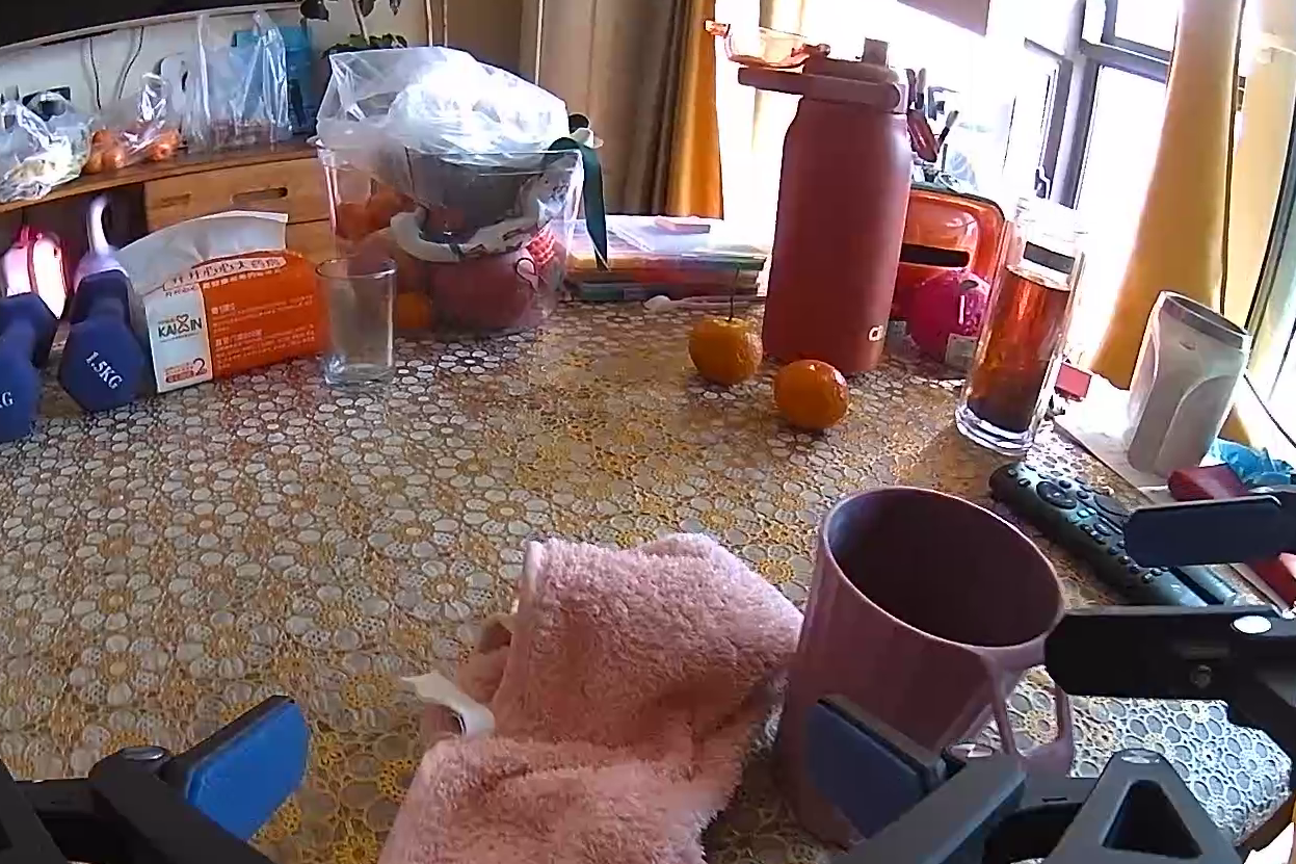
Suppose someone pokes the bagged fruit bowl at pixel (453, 163) so it slides left in the picture; does it go toward the centre or away from the centre of the frame?

away from the centre

If you cut the photo in half but wanted to keep the cup, which half would you keep, left or right?

left

If the camera turned away from the cup by mistake, from which edge of the view would the cup leave, right or left?

left

